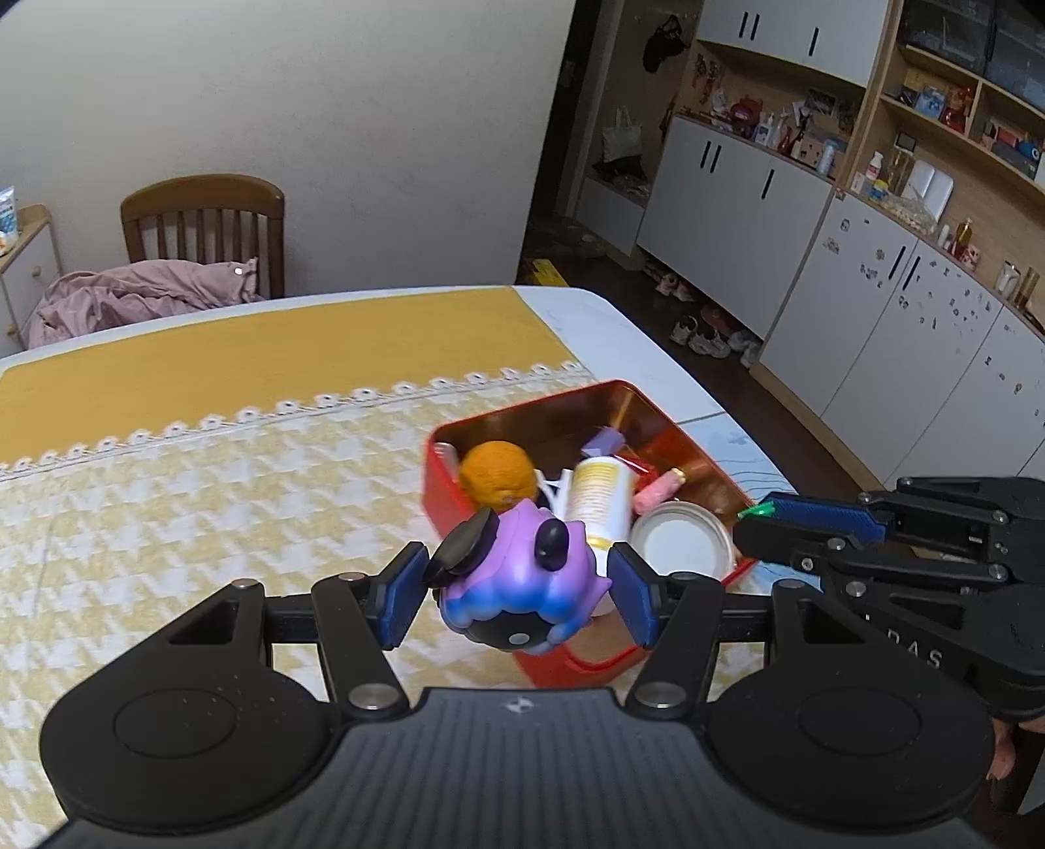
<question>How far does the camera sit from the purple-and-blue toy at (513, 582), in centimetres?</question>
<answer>12.4 centimetres</answer>
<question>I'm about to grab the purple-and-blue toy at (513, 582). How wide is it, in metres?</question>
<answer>0.046 metres</answer>
